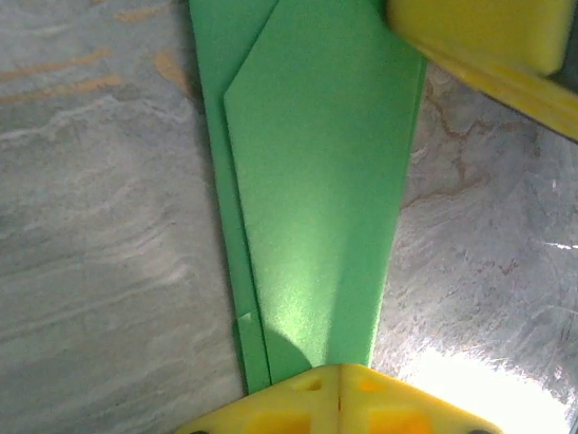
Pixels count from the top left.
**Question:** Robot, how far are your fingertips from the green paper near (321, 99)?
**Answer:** 62 mm

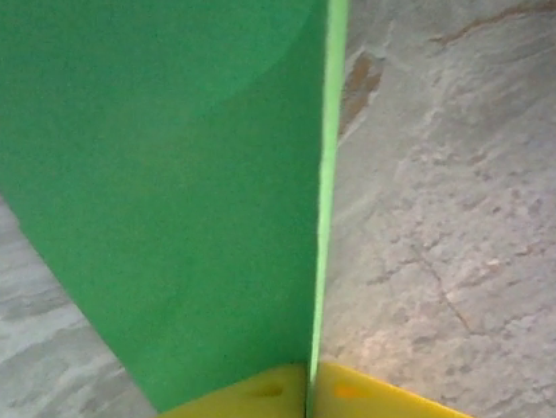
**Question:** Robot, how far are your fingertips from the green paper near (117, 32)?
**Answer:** 69 mm

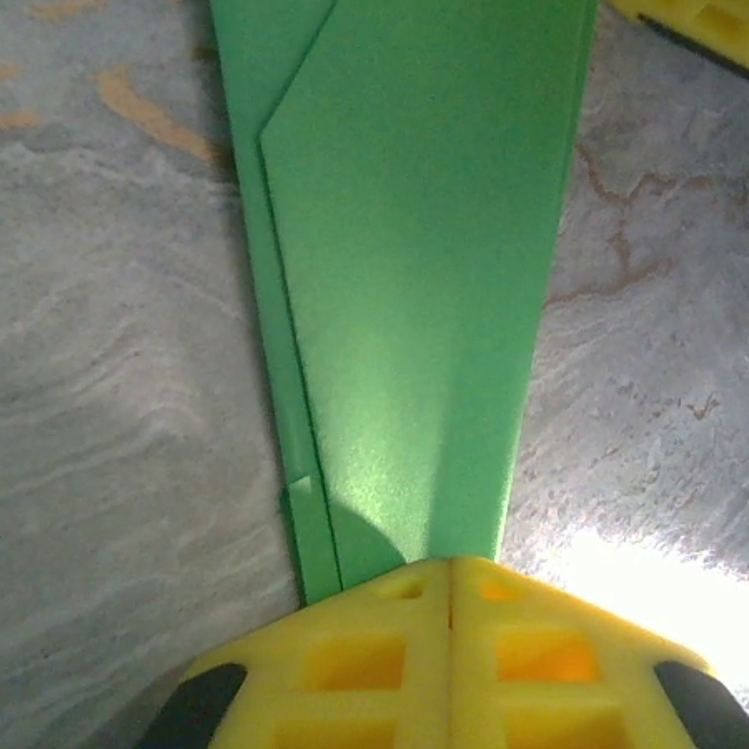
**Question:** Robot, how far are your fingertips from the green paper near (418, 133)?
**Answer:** 63 mm

